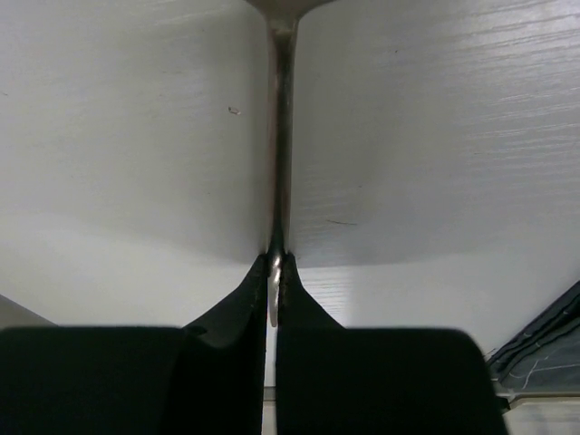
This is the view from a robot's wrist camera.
Which is farther from the spot the photo was taken from, point (307, 60) or point (294, 223)?
Answer:
It would be point (294, 223).
Quick one: depth of point (397, 241)?
Answer:
I'd say 13.5 centimetres.
Compute the depth of the metal utensil at (282, 136) in camera coordinates.
Answer:
The depth is 9.7 centimetres.
Determine whether point (474, 289) is located at a distance greater than 11 centimetres from the camera.
Answer:
Yes.
Taking point (62, 34) as the reference, how far behind it is point (309, 256) in depth?
Answer:
7.0 centimetres behind.
Camera distance of point (285, 56)?
Answer:
Estimated at 7.9 centimetres.
